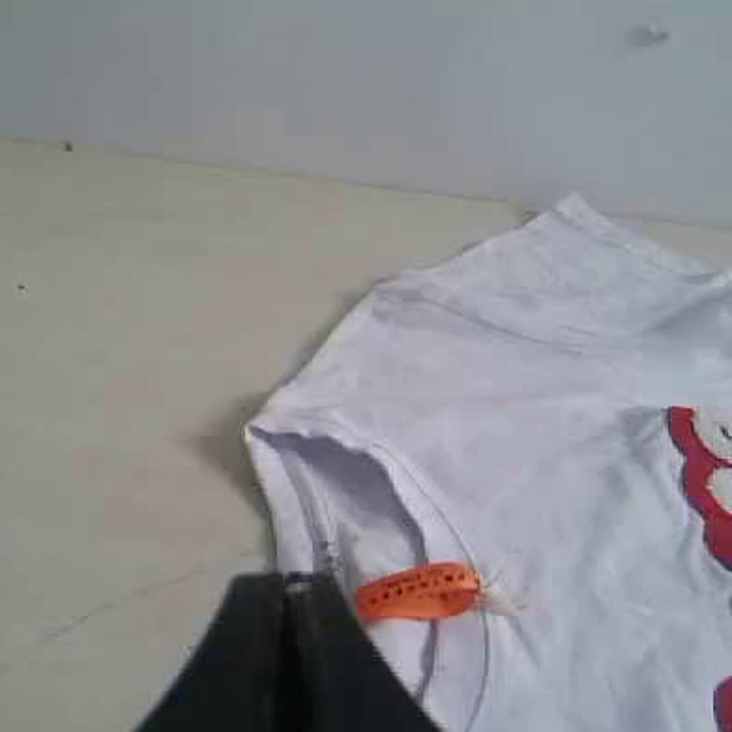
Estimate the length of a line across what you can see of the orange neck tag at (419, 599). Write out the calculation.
True span ≈ 1.9 cm
Edge pixels: (411, 567), (425, 620)
Apparent span = √((425 − 411)² + (620 − 567)²) = 55 px
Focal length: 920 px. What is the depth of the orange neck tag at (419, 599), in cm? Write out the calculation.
Depth = focal length × true span ÷ apparent span = 920 × 1.9 ÷ 55 = 31.8 cm
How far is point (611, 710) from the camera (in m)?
0.319
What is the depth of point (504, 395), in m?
0.468
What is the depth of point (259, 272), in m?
0.552
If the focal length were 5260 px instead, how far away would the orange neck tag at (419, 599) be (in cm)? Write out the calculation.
Depth = focal length × true span ÷ apparent span = 5260 × 1.9 ÷ 55 = 181.7 cm
